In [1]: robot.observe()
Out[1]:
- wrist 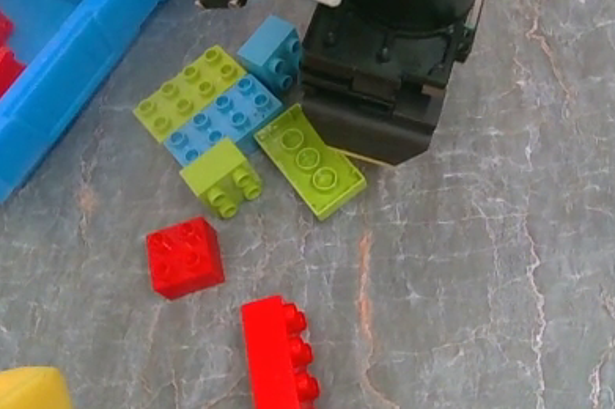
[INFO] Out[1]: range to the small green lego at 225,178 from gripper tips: 0.236m
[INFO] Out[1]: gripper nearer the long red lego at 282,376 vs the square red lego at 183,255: The long red lego
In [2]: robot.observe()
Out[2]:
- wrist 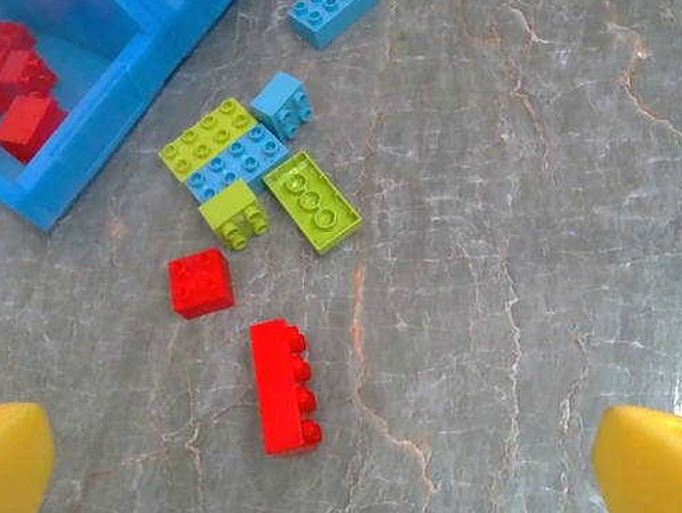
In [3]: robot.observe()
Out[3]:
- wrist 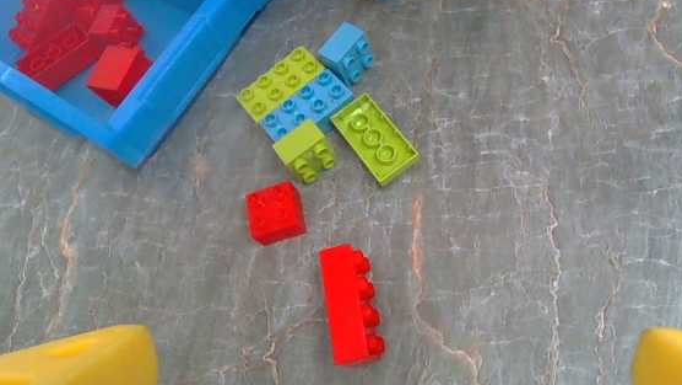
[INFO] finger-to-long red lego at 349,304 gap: 0.177m
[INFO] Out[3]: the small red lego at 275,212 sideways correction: Left: 0.075m
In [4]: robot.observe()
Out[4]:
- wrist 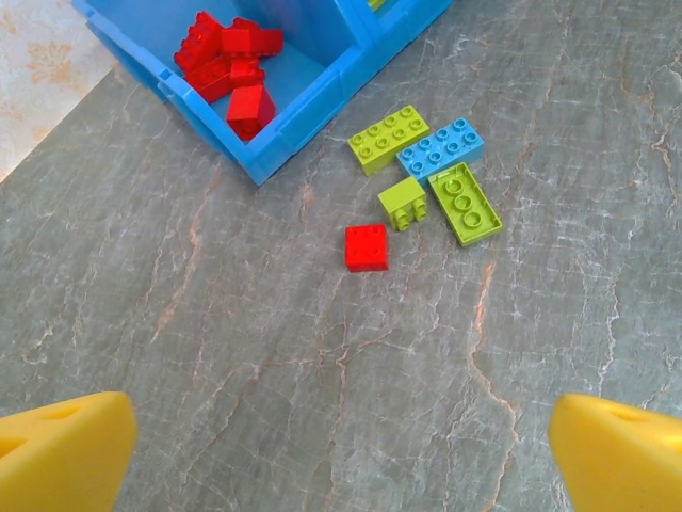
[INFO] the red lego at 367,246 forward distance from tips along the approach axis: 0.224m
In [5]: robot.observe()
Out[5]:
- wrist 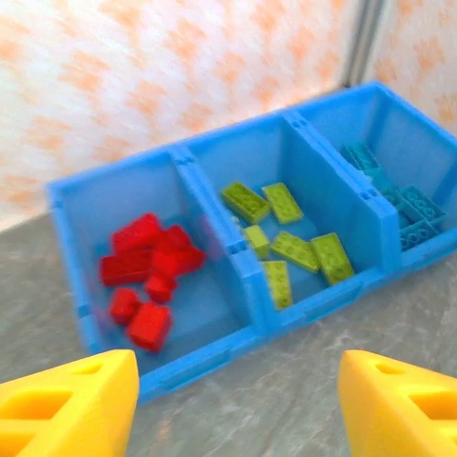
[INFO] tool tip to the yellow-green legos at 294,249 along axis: 0.340m
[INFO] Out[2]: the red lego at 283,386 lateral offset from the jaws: Left: 0.018m
